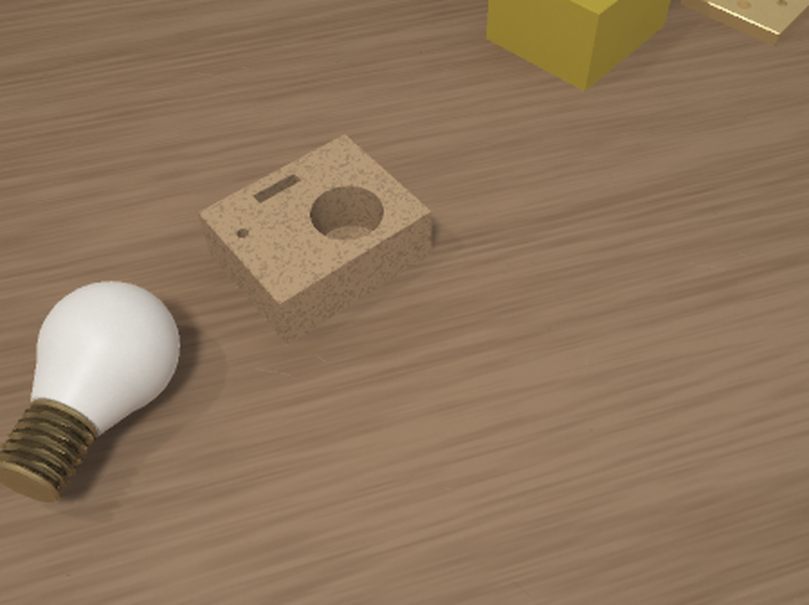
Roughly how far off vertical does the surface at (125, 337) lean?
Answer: 52 degrees
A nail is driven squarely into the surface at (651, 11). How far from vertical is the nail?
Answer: 90 degrees
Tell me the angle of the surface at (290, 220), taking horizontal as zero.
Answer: 0 degrees
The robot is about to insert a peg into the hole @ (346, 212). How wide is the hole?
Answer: 3.1 cm
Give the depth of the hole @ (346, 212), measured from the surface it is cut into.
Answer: 2.6 cm
